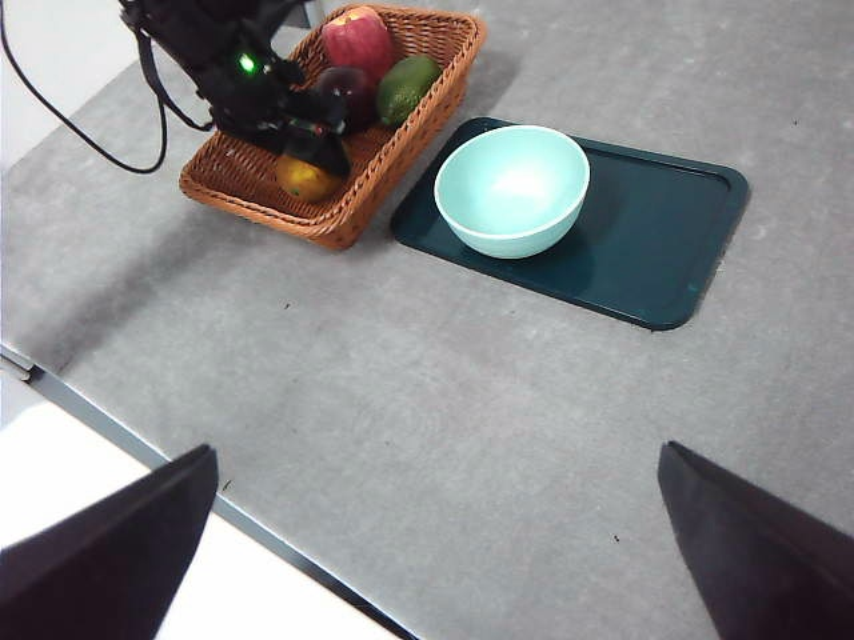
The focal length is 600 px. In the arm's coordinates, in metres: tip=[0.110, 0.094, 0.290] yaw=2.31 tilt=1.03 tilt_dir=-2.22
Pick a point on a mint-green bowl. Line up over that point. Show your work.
Mint-green bowl: at (509, 192)
Going straight down, the gripper lands: below the image
Offset right in the image: about -0.007 m
Offset up in the image: about 0.342 m
Image right, in the arm's axes = (cos(yaw), sin(yaw)) = (cos(2.31), sin(2.31)) = (-0.674, 0.739)
Image up, in the arm's axes = (-sin(yaw), cos(yaw)) = (-0.739, -0.674)
Move = offset right * image right + offset up * image up = -0.007 * (-0.674, 0.739) + 0.342 * (-0.739, -0.674) = (-0.248, -0.236) m
Goal = tip + move = (0.110, 0.094) + (-0.248, -0.236) = (-0.138, -0.142) m
Length of the move = sqrt((-0.248)^2 + (-0.236)^2) = 0.342 m
Lined up before the move (within 0.02 m)? 0.342 >= 0.02, so no
